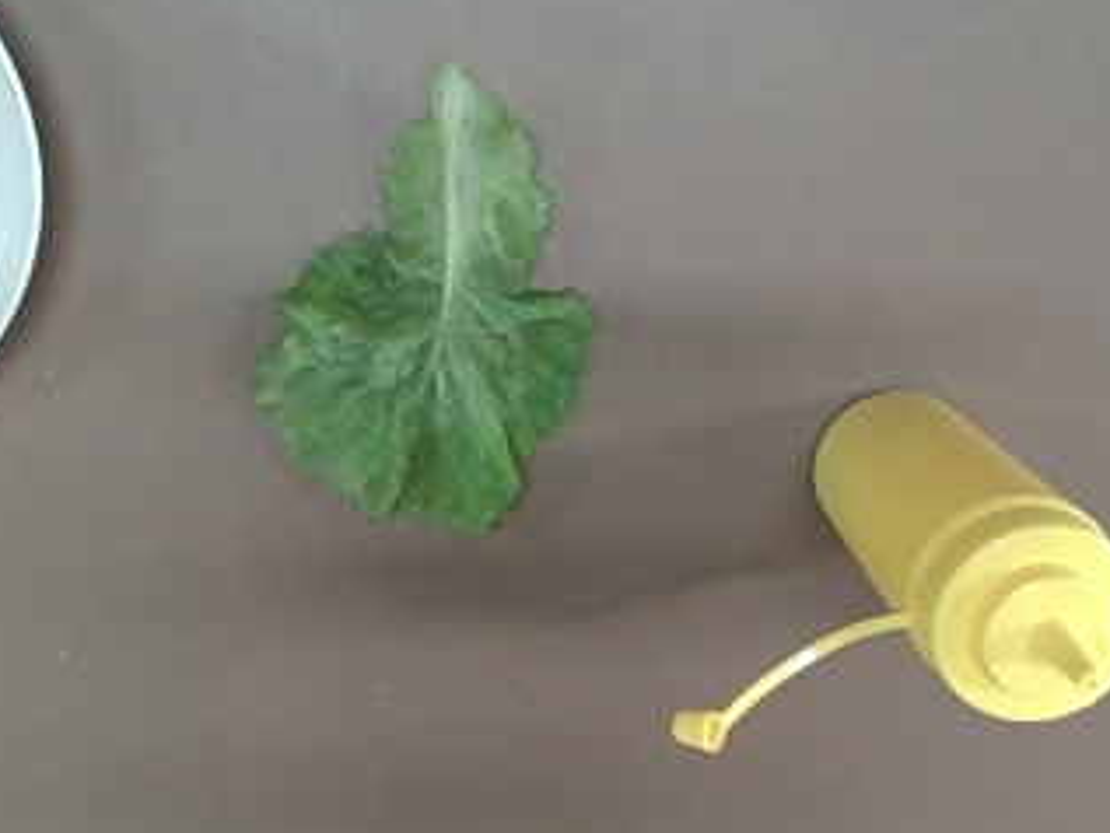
Which horizontal direction does the green lettuce leaf take toward the yellow bottle in this image, right or left? Return JSON. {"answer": "right"}
Is the green lettuce leaf narrow enough for fingers limited to a 30 cm opening? Return JSON. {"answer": true}
On the screen, which way vertically is the green lettuce leaf from the yellow bottle? Up or down? Return JSON. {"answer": "up"}
